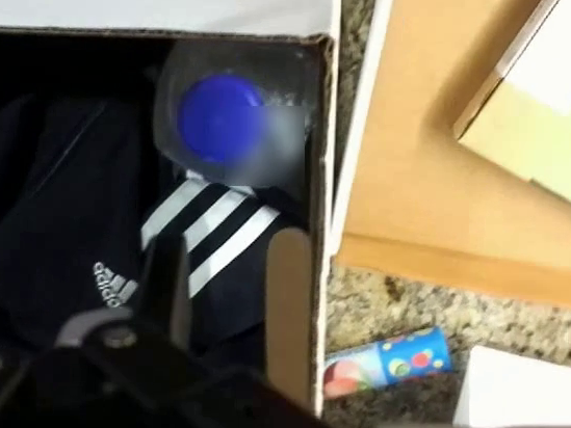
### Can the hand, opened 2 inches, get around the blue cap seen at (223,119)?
yes

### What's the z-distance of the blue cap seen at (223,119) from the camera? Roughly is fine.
10 inches

